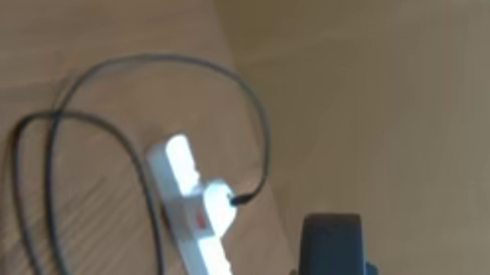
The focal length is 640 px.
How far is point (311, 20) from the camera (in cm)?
102.1
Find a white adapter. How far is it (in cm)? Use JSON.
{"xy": [198, 200], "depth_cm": 64.7}
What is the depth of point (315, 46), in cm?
102.7
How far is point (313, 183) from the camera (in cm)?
106.5
